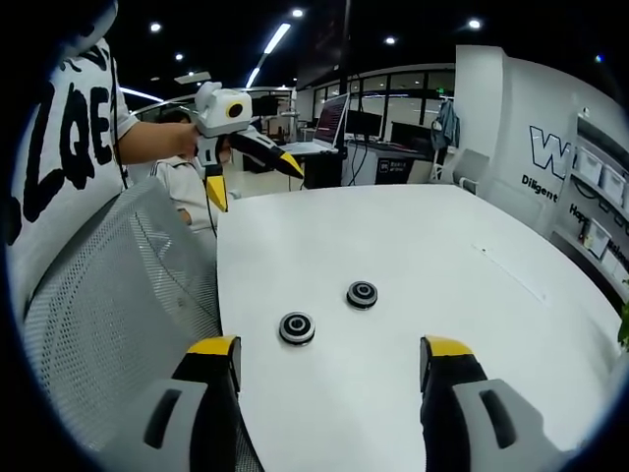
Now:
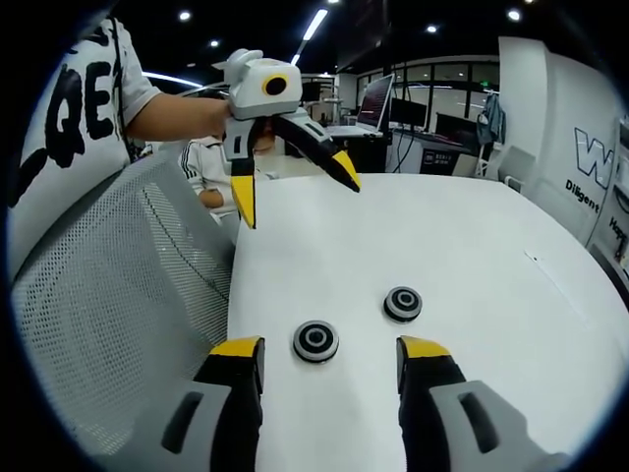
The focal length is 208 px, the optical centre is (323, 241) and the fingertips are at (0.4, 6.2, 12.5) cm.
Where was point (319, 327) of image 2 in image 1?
[299, 317]
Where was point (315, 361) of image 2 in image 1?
[298, 343]
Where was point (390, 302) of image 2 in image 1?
[351, 293]
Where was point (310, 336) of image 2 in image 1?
[292, 323]
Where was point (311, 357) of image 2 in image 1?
[294, 339]
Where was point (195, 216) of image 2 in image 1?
[179, 234]
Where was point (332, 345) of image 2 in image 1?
[310, 330]
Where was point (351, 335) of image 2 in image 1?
[323, 322]
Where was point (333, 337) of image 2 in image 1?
[310, 324]
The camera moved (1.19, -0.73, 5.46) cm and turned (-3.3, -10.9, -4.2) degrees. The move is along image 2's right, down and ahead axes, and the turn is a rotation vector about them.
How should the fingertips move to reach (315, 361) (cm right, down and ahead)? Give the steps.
Same point in image 1: (298, 343)
Lens distortion: too large to triangulate
Depth ~ 16.4 cm
Right of the camera ~ -0.7 cm
Down from the camera ~ 10.7 cm
From the fingertips = (right, down, depth) - fingertips = (-0.7, 10.7, 16.4) - (0.4, 6.2, 12.5) = (-1.1, 4.5, 3.9) cm
Between the fingers? no
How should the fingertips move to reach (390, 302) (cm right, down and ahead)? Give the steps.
Same point in image 1: (351, 293)
Lens distortion: too large to triangulate
Depth ~ 20.8 cm
Right of the camera ~ 7.1 cm
Down from the camera ~ 6.5 cm
From the fingertips = (right, down, depth) - fingertips = (7.1, 6.5, 20.8) - (0.4, 6.2, 12.5) = (6.7, 0.3, 8.3) cm
Between the fingers? no
